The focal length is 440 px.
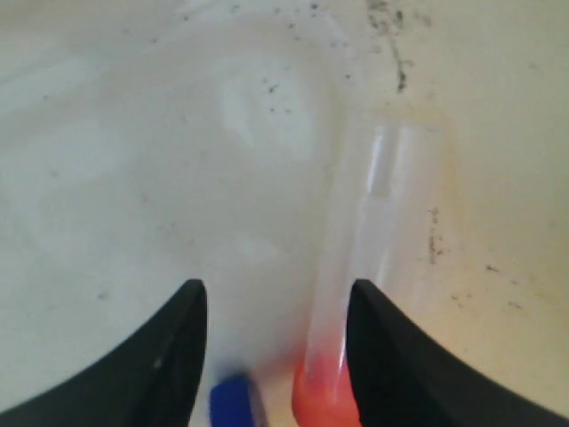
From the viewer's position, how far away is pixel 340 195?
143 mm

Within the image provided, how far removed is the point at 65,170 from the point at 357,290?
88 mm

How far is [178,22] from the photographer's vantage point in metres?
0.120

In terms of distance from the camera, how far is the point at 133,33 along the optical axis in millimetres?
119

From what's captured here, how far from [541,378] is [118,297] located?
179 millimetres

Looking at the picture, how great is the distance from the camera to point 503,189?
0.154 m

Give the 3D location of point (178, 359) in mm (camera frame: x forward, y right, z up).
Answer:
(85, -20, -32)

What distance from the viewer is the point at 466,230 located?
156mm

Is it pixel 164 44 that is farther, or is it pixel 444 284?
pixel 444 284

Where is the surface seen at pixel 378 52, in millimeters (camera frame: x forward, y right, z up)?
(133, 29, 43)

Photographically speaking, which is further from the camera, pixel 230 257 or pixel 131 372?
pixel 230 257

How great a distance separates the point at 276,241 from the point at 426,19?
0.273 ft

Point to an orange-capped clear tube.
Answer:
(354,237)

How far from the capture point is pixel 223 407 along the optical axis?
148 millimetres

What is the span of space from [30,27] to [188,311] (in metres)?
0.083

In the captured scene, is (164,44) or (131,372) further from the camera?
(164,44)

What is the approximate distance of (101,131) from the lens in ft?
0.409

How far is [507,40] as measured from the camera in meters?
0.141
